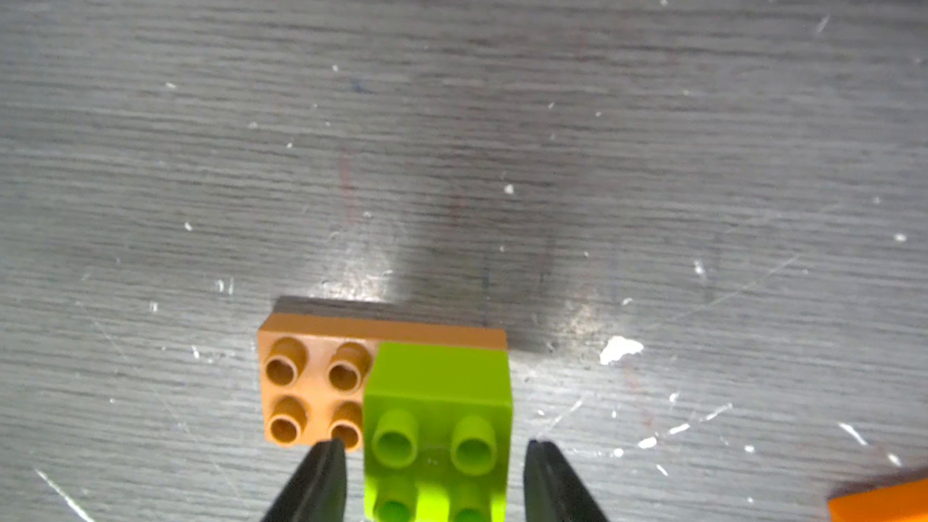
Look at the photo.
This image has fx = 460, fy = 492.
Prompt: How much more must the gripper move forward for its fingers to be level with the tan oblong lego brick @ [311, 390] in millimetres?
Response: 21

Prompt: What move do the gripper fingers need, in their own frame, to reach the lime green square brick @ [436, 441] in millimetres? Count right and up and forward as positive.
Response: -3, 5, 1

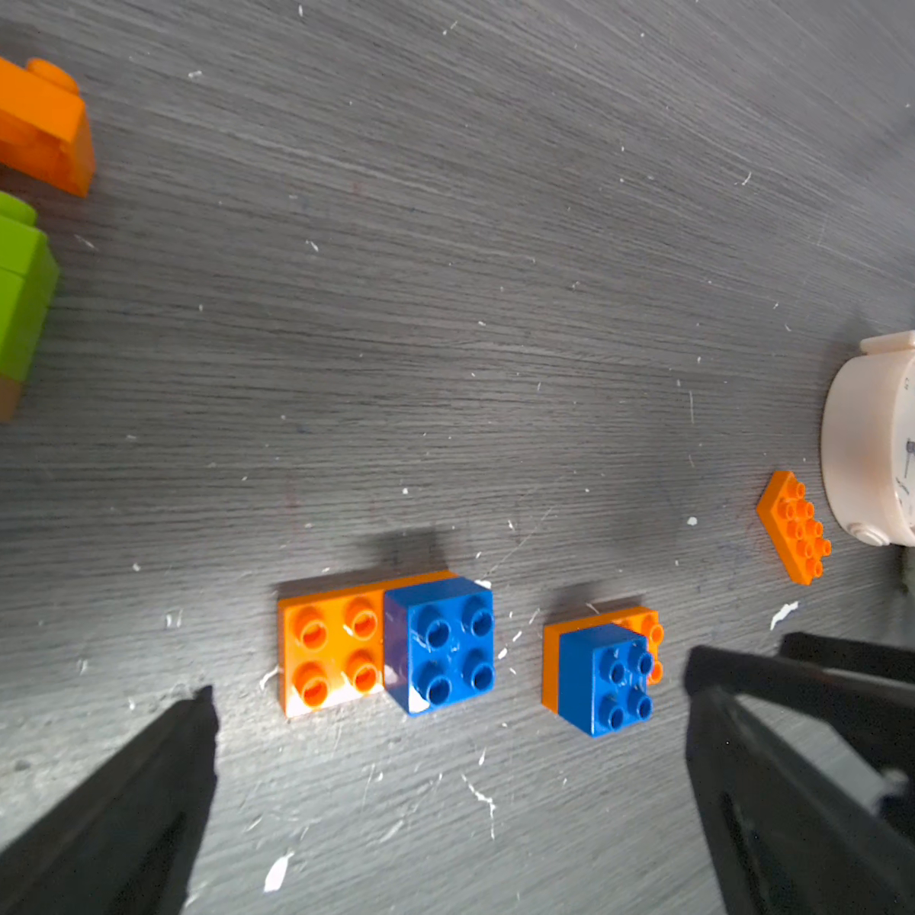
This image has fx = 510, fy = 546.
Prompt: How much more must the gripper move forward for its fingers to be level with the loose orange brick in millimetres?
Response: 187

